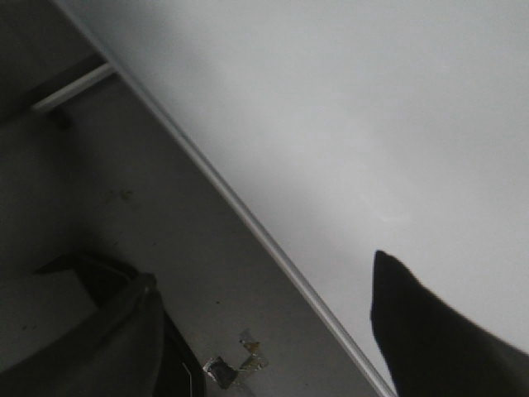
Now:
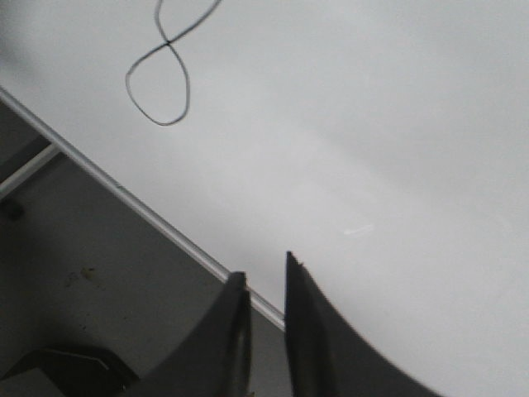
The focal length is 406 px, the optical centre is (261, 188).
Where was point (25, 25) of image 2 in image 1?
out of view
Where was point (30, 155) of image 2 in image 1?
[87, 69]
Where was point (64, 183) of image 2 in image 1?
[114, 102]
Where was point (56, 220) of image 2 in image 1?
[103, 138]
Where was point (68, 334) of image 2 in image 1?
[100, 247]
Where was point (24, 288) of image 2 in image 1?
[66, 196]
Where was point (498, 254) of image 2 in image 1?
out of view
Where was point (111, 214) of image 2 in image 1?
[154, 142]
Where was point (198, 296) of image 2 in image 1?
[225, 237]
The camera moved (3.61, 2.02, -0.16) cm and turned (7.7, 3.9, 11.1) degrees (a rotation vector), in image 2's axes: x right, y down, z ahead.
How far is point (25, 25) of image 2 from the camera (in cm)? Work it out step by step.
Match in image 1: out of view, so can't triangulate
Estimated depth ≈ 45.5 cm
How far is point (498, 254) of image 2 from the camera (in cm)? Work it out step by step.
Match in image 1: out of view, so can't triangulate
Estimated depth ≈ 27.7 cm
